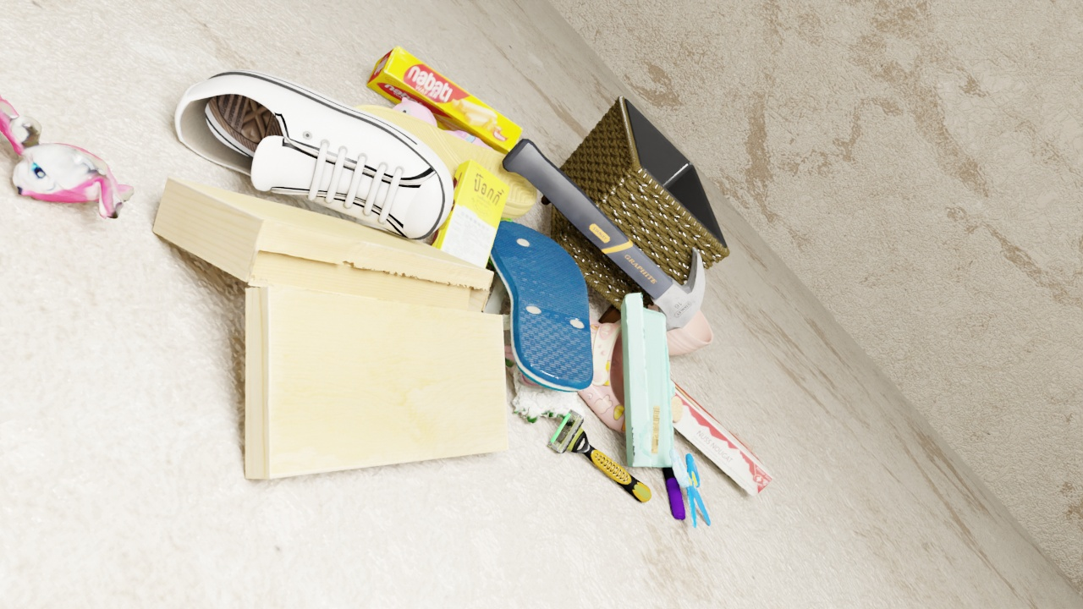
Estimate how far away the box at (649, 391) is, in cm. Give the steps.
Opposite edges: (641, 293), (648, 467)
Real size parallel to the image plane ≈ 19.6 cm
Size in the image = √((648 − 641)² + (467 − 293)²) = 174 px
Focal length ≈ 780 px
Distance = focal length × real size / size in the image = 780 × 19.6 / 174 = 87.9 cm
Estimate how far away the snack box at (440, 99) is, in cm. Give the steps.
Opposite edges: (377, 62), (512, 148)
Real size parallel to the image plane ≈ 21.6 cm
Size in the image = √((512 − 377)² + (148 − 62)²) = 160 px
Distance = focal length × real size / size in the image = 780 × 21.6 / 160 = 105.3 cm
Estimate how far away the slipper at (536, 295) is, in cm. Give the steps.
Opposite edges: (526, 226), (565, 391)
Real size parallel to the image plane ≈ 18.5 cm
Size in the image = √((565 − 526)² + (391 − 226)²) = 170 px
Distance = focal length × real size / size in the image = 780 × 18.5 / 170 = 84.9 cm
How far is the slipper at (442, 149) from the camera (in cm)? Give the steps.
Opposite edges: (377, 105), (524, 214)
Real size parallel to the image plane ≈ 21.1 cm
Size in the image = √((524 − 377)² + (214 − 105)²) = 183 px
Distance = focal length × real size / size in the image = 780 × 21.1 / 183 = 89.9 cm
